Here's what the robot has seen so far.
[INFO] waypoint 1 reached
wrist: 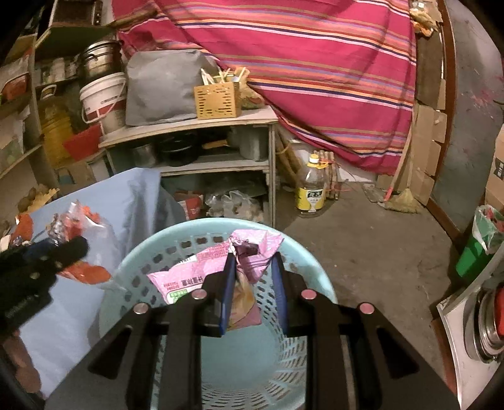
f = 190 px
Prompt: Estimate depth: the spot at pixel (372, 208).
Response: 107.3 cm

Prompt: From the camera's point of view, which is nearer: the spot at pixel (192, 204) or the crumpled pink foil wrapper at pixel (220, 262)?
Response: the crumpled pink foil wrapper at pixel (220, 262)

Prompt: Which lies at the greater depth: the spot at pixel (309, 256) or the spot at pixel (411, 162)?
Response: the spot at pixel (411, 162)

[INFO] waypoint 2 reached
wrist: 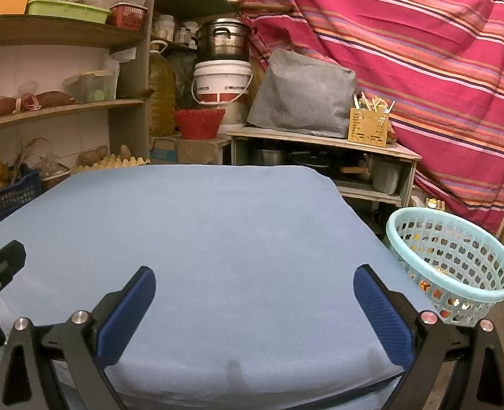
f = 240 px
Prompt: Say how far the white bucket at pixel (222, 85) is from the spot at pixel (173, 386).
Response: 115.4 cm

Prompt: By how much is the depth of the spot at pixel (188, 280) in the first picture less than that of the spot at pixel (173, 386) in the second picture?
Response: 2.5 cm

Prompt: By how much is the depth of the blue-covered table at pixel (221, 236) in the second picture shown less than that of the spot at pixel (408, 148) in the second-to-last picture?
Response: 62.8 cm

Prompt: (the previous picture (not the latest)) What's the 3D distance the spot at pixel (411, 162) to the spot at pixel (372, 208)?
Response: 46.5 cm

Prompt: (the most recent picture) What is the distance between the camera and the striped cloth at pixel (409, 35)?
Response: 82.1 cm

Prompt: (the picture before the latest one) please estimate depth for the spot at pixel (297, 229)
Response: 96.2 cm

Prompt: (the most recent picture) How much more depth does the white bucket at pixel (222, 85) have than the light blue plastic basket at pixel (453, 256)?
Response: 70.2 cm

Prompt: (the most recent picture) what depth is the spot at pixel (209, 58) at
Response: 101.3 cm

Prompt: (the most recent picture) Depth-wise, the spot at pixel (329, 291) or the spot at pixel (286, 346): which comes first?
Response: the spot at pixel (286, 346)

